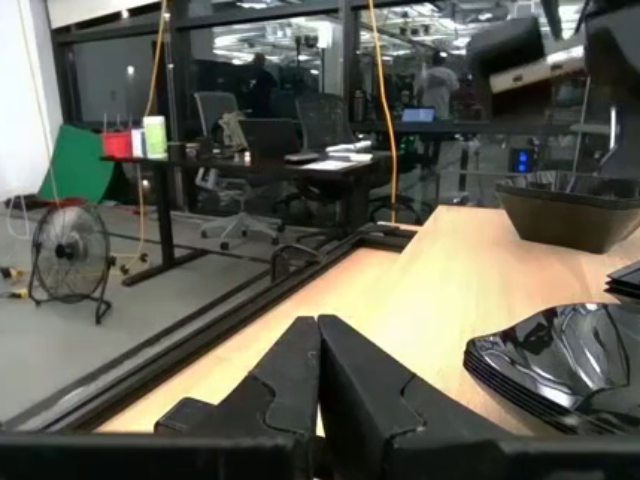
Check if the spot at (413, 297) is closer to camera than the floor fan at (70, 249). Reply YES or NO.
YES
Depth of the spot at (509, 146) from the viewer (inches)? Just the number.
136.5
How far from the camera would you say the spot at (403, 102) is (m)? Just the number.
3.877
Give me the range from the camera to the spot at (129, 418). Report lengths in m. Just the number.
0.373
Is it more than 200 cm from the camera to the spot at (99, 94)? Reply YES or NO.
YES
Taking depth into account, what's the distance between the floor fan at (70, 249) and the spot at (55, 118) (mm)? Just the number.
2880
